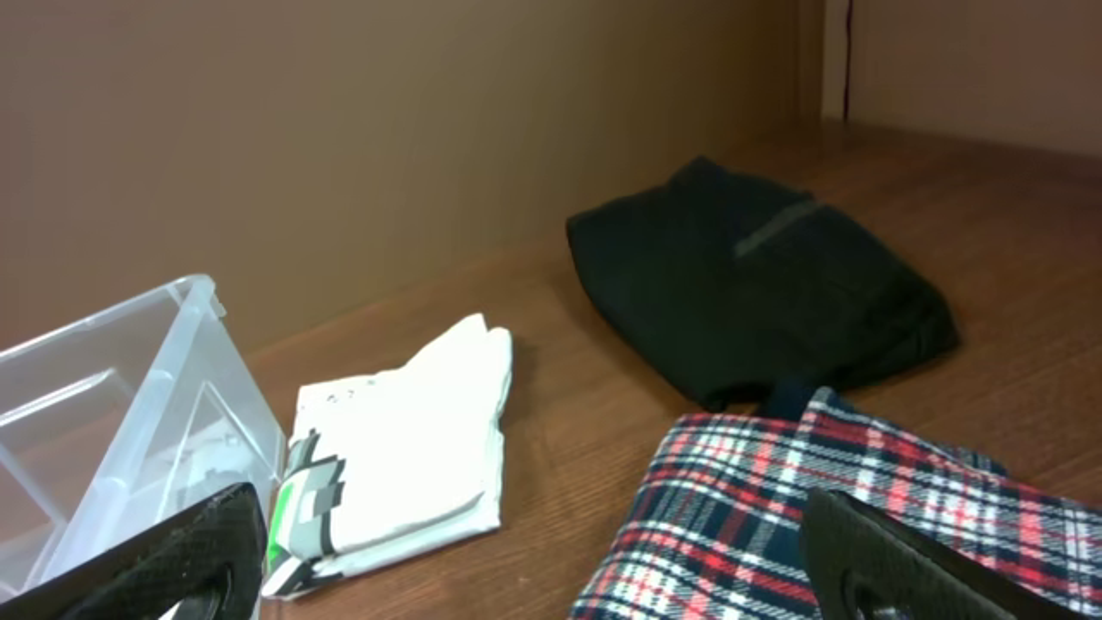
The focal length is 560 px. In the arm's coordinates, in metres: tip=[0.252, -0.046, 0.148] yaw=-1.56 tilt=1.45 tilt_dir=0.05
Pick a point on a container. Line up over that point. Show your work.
Container: pixel (140, 424)
Where the gripper would land: below the picture
Error right in the picture: about -0.192 m
Error up in the picture: about 0.111 m
Picture right, in the arm's axes = (cos(yaw), sin(yaw)) = (cos(-1.56), sin(-1.56)) = (0.011, -1.000)
Picture up, in the arm's axes = (-sin(yaw), cos(yaw)) = (1.000, 0.011)
Move = error right * picture right + error up * picture up = -0.192 * (0.011, -1.000) + 0.111 * (1.000, 0.011) = (0.109, 0.193) m
Target = tip + move = (0.252, -0.046) + (0.109, 0.193) = (0.361, 0.147) m
Length of the move = sqrt(0.109^2 + 0.193^2) = 0.222 m
Lined up to begin with (within 0.02 m)? 0.222 >= 0.02, so no
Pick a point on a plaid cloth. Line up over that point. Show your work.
Plaid cloth: pixel (701, 562)
Where the gripper would land: below the picture
Error right in the picture: about 0.025 m
Error up in the picture: about 0.065 m
Picture right, in the arm's axes = (cos(yaw), sin(yaw)) = (cos(-1.56), sin(-1.56)) = (0.011, -1.000)
Picture up, in the arm's axes = (-sin(yaw), cos(yaw)) = (1.000, 0.011)
Move = error right * picture right + error up * picture up = 0.025 * (0.011, -1.000) + 0.065 * (1.000, 0.011) = (0.065, -0.024) m
Target = tip + move = (0.252, -0.046) + (0.065, -0.024) = (0.317, -0.070) m
Length of the move = sqrt(0.065^2 + (-0.024)^2) = 0.069 m
Lined up to begin with (within 0.02 m)? 0.069 >= 0.02, so no
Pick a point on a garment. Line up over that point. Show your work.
Garment: pixel (748, 286)
Where the gripper would land: below the picture
Error right in the picture: about 0.094 m
Error up in the picture: about 0.244 m
Picture right, in the arm's axes = (cos(yaw), sin(yaw)) = (cos(-1.56), sin(-1.56)) = (0.011, -1.000)
Picture up, in the arm's axes = (-sin(yaw), cos(yaw)) = (1.000, 0.011)
Move = error right * picture right + error up * picture up = 0.094 * (0.011, -1.000) + 0.244 * (1.000, 0.011) = (0.245, -0.091) m
Target = tip + move = (0.252, -0.046) + (0.245, -0.091) = (0.497, -0.137) m
Length of the move = sqrt(0.245^2 + (-0.091)^2) = 0.261 m
Lined up to begin with (within 0.02 m)? 0.261 >= 0.02, so no
